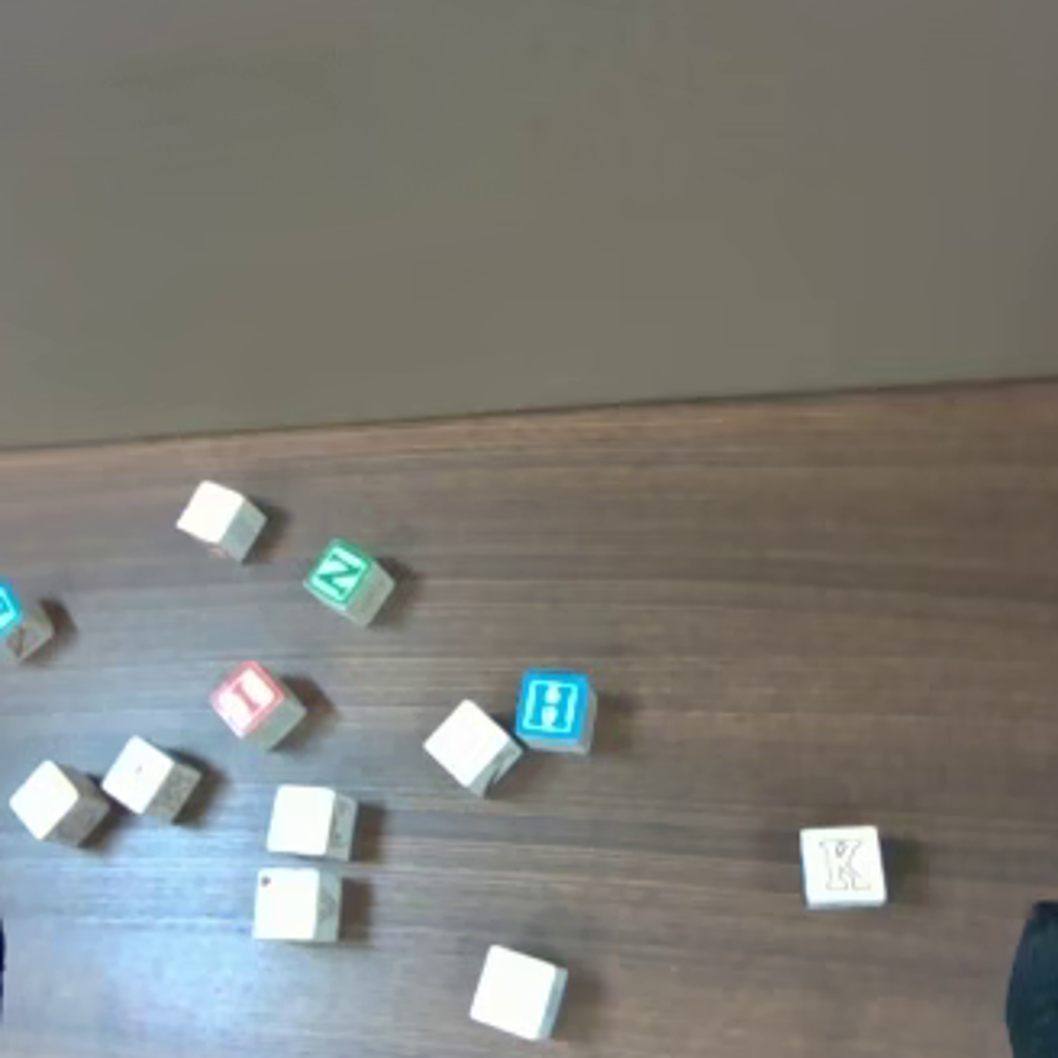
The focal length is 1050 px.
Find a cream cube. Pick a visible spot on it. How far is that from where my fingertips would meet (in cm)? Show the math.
Where the fingertips would meet: at (504, 952), depth ~ 9.5 cm
Cream cube: at (520, 991), depth ~ 43.2 cm
Ahead = object depth - fingertip depth = 43.2 - 9.5 = 33.7 cm
Right of the fingertips ~ 0.6 cm
Down from the fingertips ~ 14.0 cm
Distance = sqrt(ahead**2 + right**2 + down**2) = sqrt(33.7**2 + 0.6**2 + 14.0**2) = 36.5 cm
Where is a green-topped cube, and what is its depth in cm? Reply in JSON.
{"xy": [346, 582], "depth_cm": 52.8}
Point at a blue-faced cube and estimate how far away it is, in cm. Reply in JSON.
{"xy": [11, 624], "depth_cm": 57.4}
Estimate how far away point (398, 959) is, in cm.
47.9
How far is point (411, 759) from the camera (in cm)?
51.4
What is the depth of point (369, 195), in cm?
43.7
